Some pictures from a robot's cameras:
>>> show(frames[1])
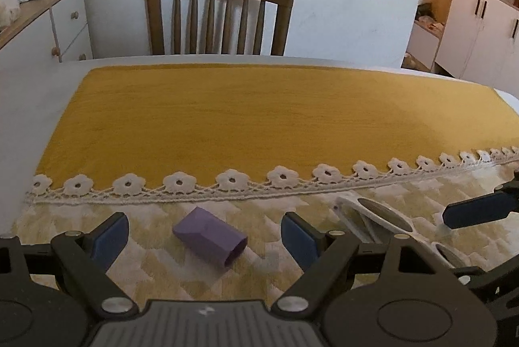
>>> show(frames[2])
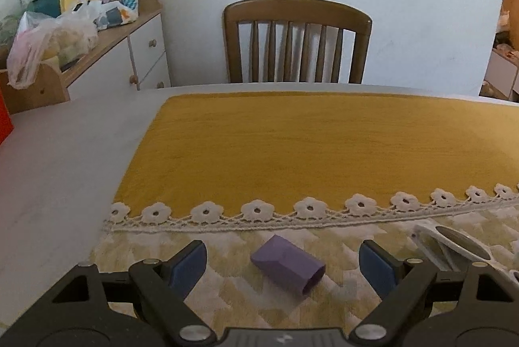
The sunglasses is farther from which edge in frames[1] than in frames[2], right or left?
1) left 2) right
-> 2
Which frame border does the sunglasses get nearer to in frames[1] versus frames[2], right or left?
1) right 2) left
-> 2
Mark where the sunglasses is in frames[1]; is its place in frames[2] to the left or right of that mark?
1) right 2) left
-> 1
